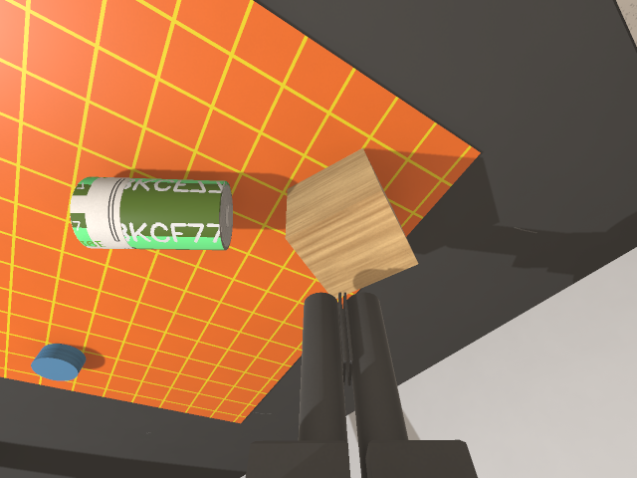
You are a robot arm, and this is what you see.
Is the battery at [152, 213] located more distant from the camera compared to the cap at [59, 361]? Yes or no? No
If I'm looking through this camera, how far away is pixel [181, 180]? 14.8 centimetres
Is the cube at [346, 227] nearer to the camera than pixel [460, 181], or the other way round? The cube at [346, 227]
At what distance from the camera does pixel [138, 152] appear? 15.2 centimetres
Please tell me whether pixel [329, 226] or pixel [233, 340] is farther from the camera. Pixel [233, 340]
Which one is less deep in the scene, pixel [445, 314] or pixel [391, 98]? Pixel [391, 98]
